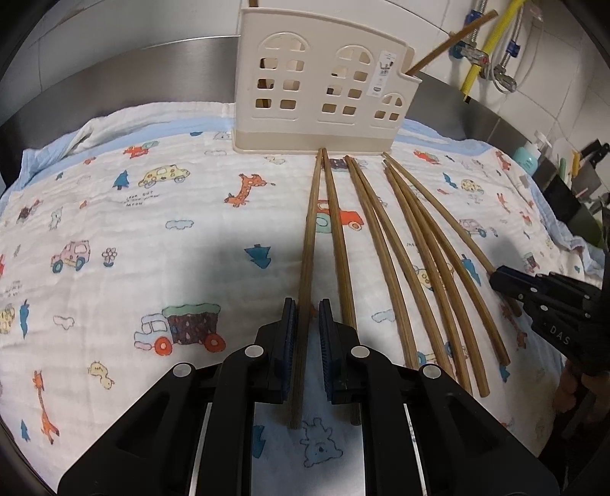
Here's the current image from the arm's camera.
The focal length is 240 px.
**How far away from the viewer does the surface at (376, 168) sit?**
approximately 235 millimetres

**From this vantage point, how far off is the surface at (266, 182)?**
approximately 190 millimetres

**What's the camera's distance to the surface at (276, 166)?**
approximately 206 millimetres

